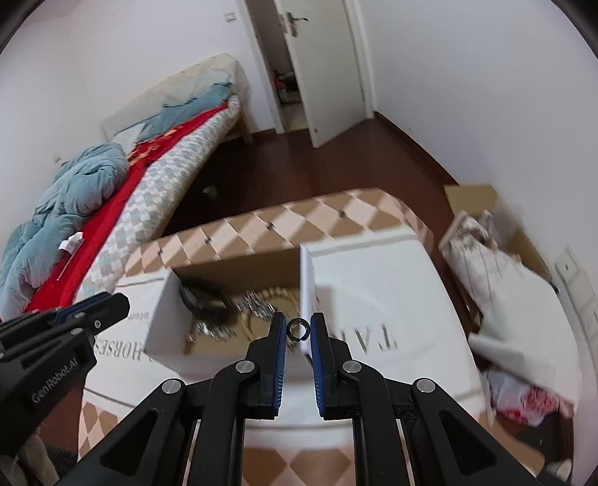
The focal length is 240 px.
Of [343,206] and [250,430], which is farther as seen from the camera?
[343,206]

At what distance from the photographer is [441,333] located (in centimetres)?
21.6

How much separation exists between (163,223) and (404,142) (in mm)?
1633

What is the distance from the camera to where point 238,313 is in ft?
0.965

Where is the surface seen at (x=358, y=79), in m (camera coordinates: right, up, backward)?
(0.531, 1.476, -1.747)

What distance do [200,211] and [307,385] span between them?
1.410 metres

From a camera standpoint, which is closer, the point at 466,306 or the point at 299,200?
the point at 466,306

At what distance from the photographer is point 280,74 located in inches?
150.51

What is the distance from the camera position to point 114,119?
169.6 centimetres

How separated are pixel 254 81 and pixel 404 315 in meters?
2.214

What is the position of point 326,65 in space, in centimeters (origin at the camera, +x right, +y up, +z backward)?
(20.5, 131.9, -142.5)

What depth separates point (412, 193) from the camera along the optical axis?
1.123 meters

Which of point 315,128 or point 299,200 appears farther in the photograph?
point 315,128

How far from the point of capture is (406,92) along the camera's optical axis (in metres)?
1.233

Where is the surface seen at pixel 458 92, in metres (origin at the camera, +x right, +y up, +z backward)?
(0.680, 0.659, -0.711)

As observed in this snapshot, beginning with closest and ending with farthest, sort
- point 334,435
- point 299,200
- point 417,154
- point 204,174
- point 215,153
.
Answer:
point 334,435, point 299,200, point 417,154, point 204,174, point 215,153

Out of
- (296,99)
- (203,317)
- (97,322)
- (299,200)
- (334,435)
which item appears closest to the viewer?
(97,322)

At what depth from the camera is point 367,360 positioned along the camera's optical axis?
8.63 inches

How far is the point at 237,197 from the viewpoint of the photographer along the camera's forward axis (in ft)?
4.693

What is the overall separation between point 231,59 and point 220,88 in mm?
314

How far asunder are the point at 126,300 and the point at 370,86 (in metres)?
2.362

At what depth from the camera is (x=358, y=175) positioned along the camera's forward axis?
132.2 centimetres

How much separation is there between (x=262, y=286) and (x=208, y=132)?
45.50 inches
